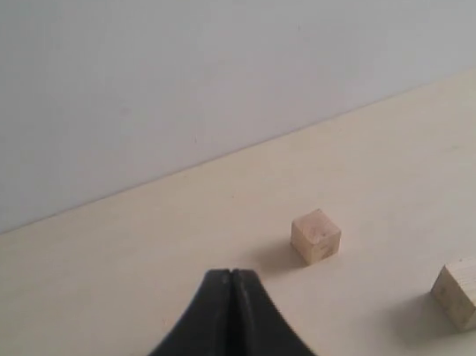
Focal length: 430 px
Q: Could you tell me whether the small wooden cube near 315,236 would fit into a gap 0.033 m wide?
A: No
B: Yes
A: A: No
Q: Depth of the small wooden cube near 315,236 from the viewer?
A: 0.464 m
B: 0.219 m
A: A: 0.464 m
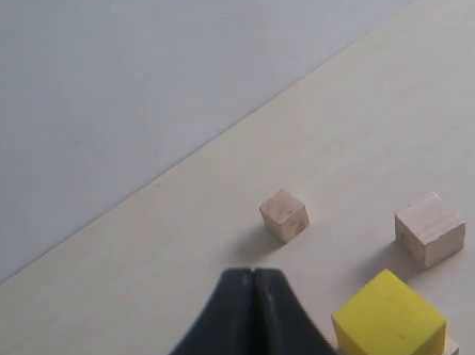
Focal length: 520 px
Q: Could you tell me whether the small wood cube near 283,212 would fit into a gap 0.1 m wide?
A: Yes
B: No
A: A: Yes
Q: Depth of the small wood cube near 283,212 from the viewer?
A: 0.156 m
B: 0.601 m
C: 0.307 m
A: B: 0.601 m
